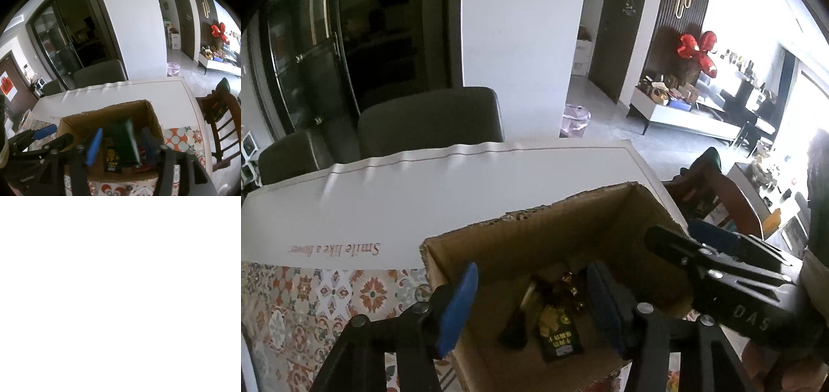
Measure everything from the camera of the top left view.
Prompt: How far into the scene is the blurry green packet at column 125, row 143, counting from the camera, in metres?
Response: Somewhere near 0.107 metres.

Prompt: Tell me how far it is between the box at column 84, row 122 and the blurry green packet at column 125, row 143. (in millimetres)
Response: Approximately 156 millimetres.

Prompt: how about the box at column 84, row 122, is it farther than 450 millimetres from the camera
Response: no

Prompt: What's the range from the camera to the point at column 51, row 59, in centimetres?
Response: Around 127.2 centimetres.

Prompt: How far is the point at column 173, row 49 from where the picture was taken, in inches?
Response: About 96.5 inches.

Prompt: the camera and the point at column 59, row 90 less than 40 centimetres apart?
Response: no

